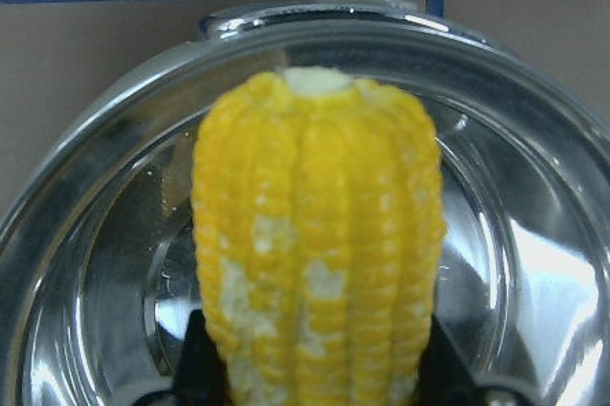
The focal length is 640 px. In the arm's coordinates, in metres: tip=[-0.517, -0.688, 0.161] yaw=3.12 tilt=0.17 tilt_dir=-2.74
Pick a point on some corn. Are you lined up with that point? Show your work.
Corn: pixel (319, 228)
Going straight down, the gripper lands at: (310, 345)
Offset right in the image ≈ -0.004 m
Offset up in the image ≈ 0.037 m
Image right, in the arm's axes = (cos(yaw), sin(yaw)) = (cos(3.12), sin(3.12)) = (-1.000, 0.022)
Image up, in the arm's axes = (-sin(yaw), cos(yaw)) = (-0.022, -1.000)
Move = offset right · image right + offset up · image up = -0.004 · (-1.000, 0.022) + 0.037 · (-0.022, -1.000) = (0.003, -0.037) m
Target = tip + move = (-0.517, -0.688) + (0.003, -0.037) = (-0.514, -0.725) m
Length of the move = √(0.003² + (-0.037)²) = 0.037 m
Lined up (within 0.02 m)? 0.037 ≥ 0.02, so no
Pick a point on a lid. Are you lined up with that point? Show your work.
Lid: pixel (563, 290)
Going straight down, the gripper lands at: (310, 345)
Offset right in the image ≈ 0.113 m
Offset up in the image ≈ -0.015 m (measured in the arm's xy plane; from this camera angle, the point appears above the landing spot)
Image right, in the arm's axes = (cos(yaw), sin(yaw)) = (cos(3.12), sin(3.12)) = (-1.000, 0.022)
Image up, in the arm's axes = (-sin(yaw), cos(yaw)) = (-0.022, -1.000)
Move = offset right · image right + offset up · image up = 0.113 · (-1.000, 0.022) + (-0.015) · (-0.022, -1.000) = (-0.113, 0.017) m
Target = tip + move = (-0.517, -0.688) + (-0.113, 0.017) = (-0.630, -0.671) m
Length of the move = √((-0.113)² + 0.017²) = 0.114 m
Lined up (within 0.02 m)? 0.114 ≥ 0.02, so no
